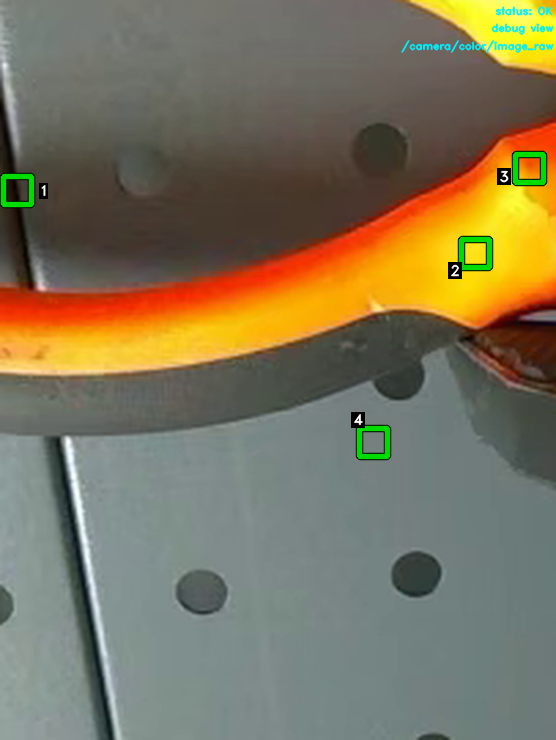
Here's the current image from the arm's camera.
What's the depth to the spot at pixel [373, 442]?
Roughly 136 mm
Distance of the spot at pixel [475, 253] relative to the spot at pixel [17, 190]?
Roughly 61 mm
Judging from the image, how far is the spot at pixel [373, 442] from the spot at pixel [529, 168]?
Roughly 56 mm
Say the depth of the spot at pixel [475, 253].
Roughly 89 mm
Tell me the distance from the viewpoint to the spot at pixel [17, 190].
Roughly 127 mm
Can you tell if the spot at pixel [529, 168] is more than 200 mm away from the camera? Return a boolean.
False
